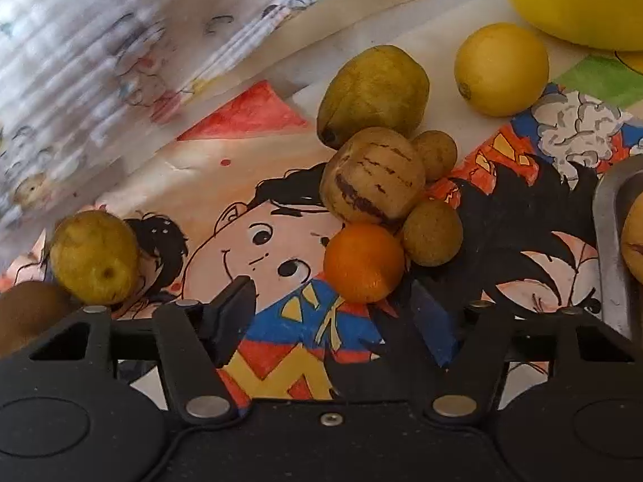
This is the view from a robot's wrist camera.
What is the Euclidean distance between the yellow lemon located at <503, 61> and the brown kiwi located at <25, 310>? Reply in plain English.
The vector from the yellow lemon located at <503, 61> to the brown kiwi located at <25, 310> has a length of 28.5 cm.
Estimate the small orange mandarin's real width, not how big it looks in the image. Reply in plain English.
The real-world width of the small orange mandarin is close to 3.2 cm.
